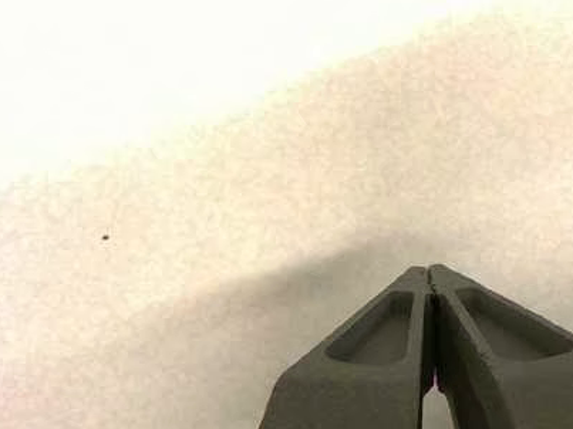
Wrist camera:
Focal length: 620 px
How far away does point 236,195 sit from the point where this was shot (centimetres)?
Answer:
21.0 centimetres
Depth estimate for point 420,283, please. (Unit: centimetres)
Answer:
12.2 centimetres
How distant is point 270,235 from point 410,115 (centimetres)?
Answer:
6.1 centimetres
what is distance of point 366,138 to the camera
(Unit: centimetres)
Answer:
20.4 centimetres
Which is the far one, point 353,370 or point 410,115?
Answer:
point 410,115
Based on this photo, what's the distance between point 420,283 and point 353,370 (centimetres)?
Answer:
4.0 centimetres
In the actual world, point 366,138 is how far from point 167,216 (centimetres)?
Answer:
7.1 centimetres
